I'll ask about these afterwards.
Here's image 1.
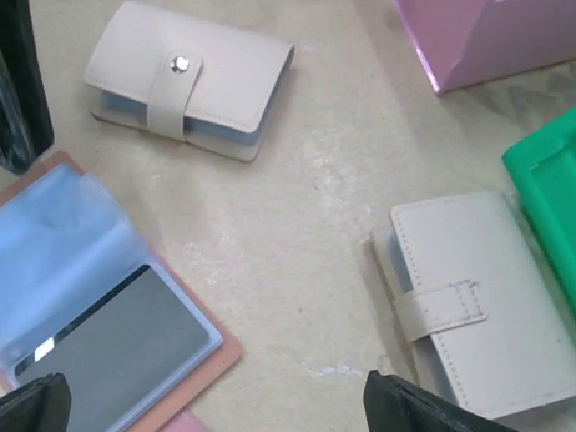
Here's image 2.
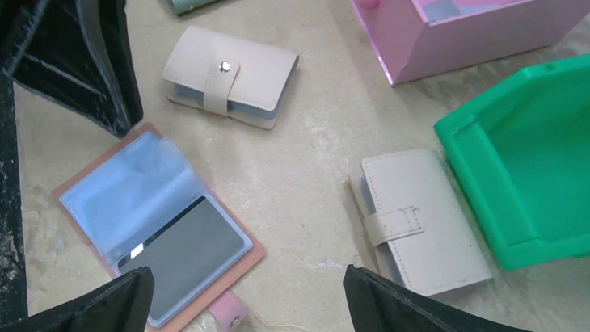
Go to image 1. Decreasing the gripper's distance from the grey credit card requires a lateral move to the left.
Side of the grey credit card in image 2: left.
